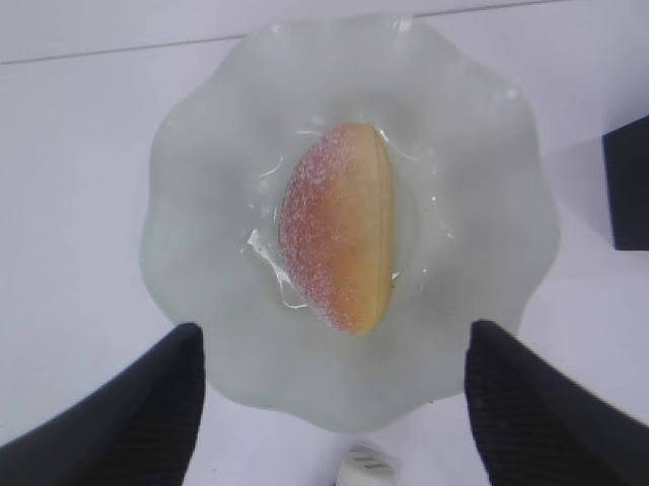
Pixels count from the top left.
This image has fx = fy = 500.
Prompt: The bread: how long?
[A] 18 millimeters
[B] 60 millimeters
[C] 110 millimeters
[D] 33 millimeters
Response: [C]

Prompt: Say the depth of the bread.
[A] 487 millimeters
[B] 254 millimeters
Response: [B]

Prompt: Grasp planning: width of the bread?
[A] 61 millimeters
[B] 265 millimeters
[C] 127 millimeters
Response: [A]

